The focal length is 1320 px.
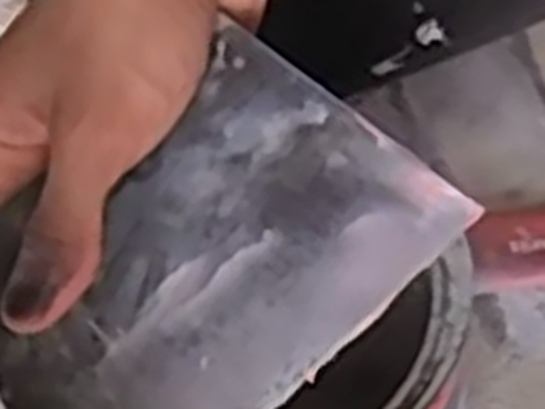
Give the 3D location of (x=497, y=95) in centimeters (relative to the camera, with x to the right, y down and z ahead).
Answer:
(12.8, -6.3, 74.7)

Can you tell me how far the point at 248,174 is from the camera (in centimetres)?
38.0

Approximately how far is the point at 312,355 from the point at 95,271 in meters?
0.067

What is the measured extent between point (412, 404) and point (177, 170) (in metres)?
0.111

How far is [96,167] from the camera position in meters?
0.365

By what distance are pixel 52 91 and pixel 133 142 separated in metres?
0.026

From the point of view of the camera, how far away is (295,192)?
1.234 ft

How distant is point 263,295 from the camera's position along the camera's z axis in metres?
0.374

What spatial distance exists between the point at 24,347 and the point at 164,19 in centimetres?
10.4

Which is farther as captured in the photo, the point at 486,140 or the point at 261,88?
the point at 486,140

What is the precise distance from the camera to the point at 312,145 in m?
0.376

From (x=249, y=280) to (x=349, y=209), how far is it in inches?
1.37

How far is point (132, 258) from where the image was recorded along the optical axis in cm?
38.7

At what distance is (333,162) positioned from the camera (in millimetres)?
374

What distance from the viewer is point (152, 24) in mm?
362

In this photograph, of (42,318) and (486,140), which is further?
(486,140)

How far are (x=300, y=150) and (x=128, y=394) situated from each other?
0.085m

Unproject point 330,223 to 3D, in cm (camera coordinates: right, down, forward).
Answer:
(1.6, 0.5, 37.3)

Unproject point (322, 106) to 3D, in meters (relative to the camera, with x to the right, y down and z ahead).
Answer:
(0.014, -0.028, 0.376)

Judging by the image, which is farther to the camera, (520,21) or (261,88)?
(520,21)

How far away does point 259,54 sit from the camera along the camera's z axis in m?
0.386
